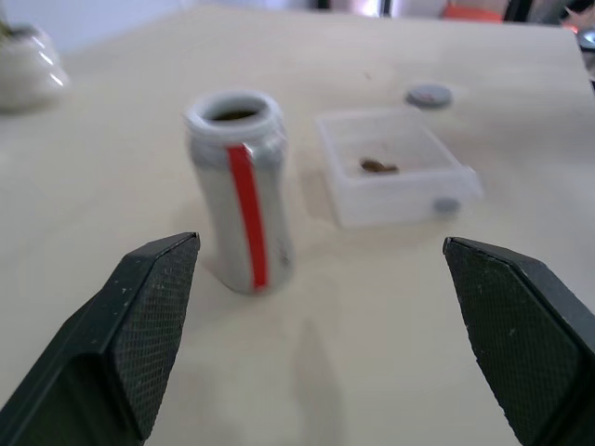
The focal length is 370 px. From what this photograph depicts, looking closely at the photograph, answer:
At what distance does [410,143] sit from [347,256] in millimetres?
158

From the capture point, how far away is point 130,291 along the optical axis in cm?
6.6

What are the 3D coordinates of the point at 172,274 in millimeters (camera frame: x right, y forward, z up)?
(-28, 81, -11)

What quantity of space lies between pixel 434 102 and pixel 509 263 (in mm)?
391

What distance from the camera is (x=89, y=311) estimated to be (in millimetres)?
63

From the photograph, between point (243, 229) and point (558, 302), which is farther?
point (243, 229)

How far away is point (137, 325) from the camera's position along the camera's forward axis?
0.064 m

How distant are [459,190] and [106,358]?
0.272 m

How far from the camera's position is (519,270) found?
0.072 meters

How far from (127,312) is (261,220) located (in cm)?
13.2

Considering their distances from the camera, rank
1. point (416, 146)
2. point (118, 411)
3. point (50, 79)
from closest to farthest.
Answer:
point (118, 411) < point (416, 146) < point (50, 79)

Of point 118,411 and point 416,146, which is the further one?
point 416,146

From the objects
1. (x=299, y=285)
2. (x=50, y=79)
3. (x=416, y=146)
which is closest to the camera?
(x=299, y=285)

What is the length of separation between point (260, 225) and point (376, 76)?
1.245ft

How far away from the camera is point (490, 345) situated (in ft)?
0.256

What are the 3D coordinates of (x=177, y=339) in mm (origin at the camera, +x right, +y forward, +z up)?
(-27, 83, -26)

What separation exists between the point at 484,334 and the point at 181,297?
6.9 cm

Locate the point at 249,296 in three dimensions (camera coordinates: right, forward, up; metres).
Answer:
(-0.029, 0.223, -0.044)

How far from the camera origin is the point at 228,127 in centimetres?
16.8

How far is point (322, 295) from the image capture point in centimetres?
22.2

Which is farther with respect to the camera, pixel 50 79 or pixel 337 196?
pixel 50 79

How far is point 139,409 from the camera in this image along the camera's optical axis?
0.213 ft

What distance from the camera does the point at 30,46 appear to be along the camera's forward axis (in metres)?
0.430
